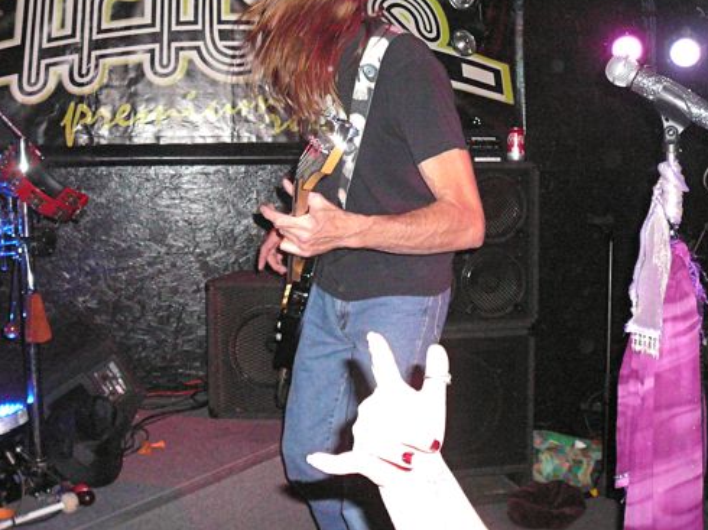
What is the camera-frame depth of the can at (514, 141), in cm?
338.0
